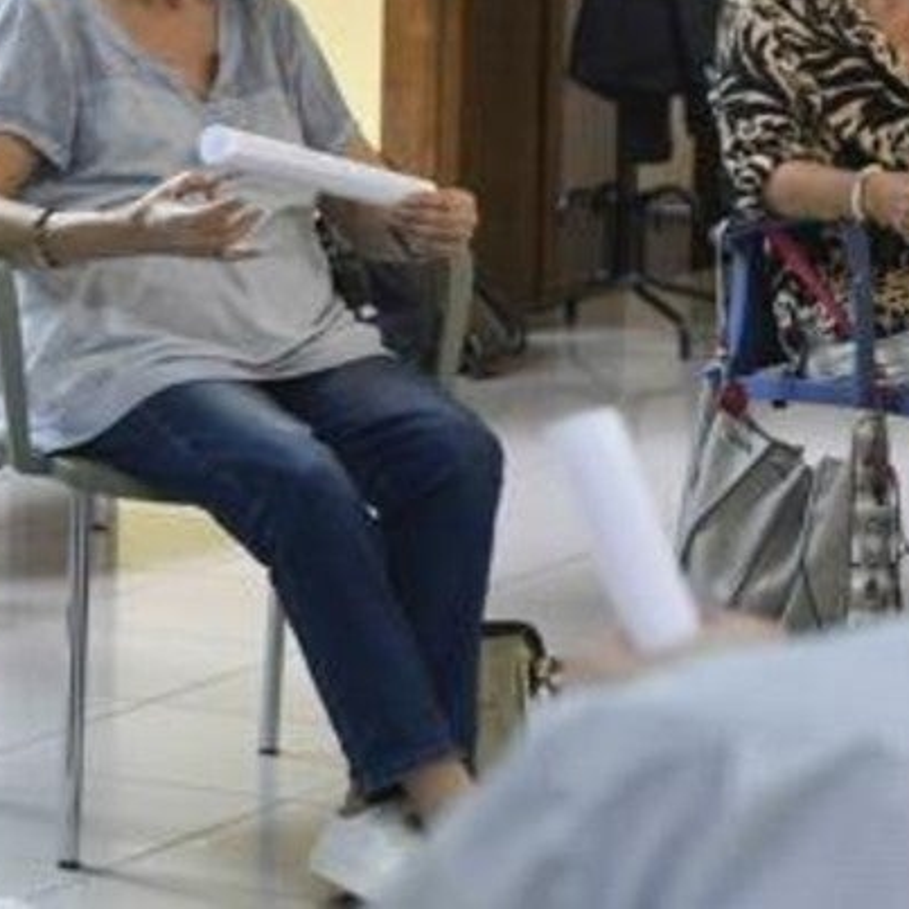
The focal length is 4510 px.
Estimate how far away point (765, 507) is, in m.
5.52
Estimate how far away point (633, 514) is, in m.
1.90
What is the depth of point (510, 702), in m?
4.98
